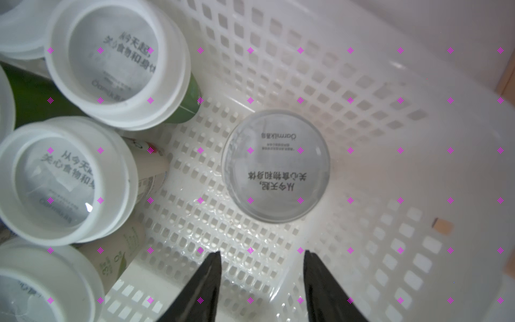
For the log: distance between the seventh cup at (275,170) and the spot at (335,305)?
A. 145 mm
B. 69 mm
B.
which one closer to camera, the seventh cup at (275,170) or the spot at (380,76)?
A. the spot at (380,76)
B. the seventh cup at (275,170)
A.
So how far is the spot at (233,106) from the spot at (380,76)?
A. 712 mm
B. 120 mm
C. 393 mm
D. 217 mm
B.
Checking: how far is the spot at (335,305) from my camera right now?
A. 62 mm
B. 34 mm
A.
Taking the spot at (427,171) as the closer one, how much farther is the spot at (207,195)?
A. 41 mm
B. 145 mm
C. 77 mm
C.
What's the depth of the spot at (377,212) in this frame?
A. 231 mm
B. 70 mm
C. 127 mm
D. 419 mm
C.
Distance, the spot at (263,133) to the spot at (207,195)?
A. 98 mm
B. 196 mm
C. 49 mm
A.
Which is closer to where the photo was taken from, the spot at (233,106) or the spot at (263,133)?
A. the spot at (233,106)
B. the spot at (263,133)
B.
